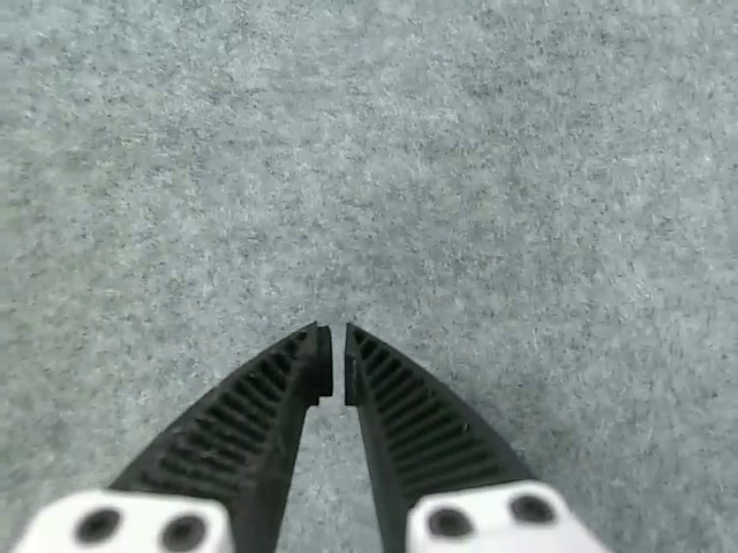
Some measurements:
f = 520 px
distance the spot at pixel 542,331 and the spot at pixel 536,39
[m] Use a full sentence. The segment joining the spot at pixel 542,331 and the spot at pixel 536,39 has a length of 0.110m.
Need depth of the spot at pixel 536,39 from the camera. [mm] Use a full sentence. Seen from the camera, the spot at pixel 536,39 lies at a depth of 200mm.
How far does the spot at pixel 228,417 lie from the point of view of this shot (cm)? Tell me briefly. The spot at pixel 228,417 is at a depth of 9.8cm.
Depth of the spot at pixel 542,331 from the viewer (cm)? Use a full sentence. Looking through the camera, the spot at pixel 542,331 is about 18.0cm away.
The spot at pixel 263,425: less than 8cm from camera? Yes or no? No
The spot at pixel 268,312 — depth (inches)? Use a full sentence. The camera sees the spot at pixel 268,312 at a depth of 7.0in.
